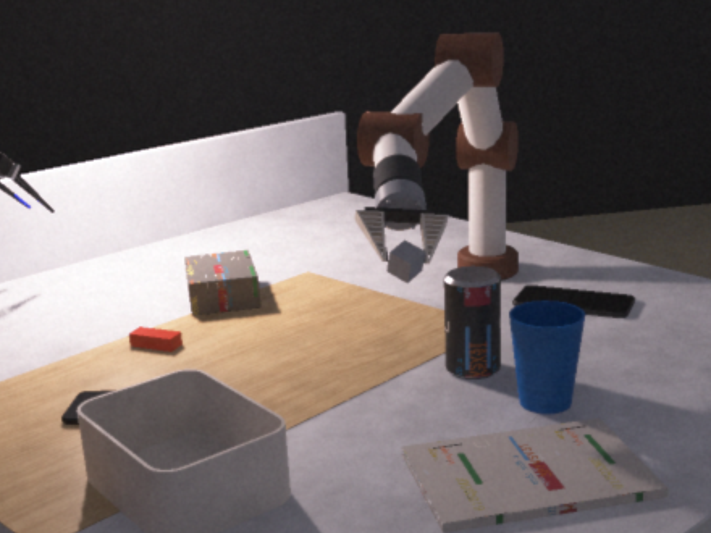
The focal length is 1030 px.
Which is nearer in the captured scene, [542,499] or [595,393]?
[542,499]

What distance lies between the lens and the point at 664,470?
99.5 cm

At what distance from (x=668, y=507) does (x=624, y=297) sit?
52.5 cm

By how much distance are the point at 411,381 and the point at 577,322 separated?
0.739 feet

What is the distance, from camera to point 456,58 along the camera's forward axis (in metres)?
1.346

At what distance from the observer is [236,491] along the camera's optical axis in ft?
3.040

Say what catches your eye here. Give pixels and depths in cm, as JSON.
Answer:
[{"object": "box", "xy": [222, 281], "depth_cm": 144.4}, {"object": "book", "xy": [529, 474], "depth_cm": 98.2}, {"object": "cup", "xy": [546, 354], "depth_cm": 108.7}, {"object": "can", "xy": [472, 322], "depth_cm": 118.3}]

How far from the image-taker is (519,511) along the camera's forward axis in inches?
36.28

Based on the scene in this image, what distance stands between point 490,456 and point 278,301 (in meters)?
0.550

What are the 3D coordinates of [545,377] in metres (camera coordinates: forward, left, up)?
(1.099, -0.203, -0.118)

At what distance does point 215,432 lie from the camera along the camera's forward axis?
108.4 cm

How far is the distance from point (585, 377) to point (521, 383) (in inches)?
4.70

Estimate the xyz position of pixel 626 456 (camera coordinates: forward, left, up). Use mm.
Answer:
(1006, -265, -186)

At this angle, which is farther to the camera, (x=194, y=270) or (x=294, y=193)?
(x=294, y=193)

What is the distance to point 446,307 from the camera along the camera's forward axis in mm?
1201

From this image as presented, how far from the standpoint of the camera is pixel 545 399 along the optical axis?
3.644ft

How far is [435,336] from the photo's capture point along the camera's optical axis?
1.337 metres
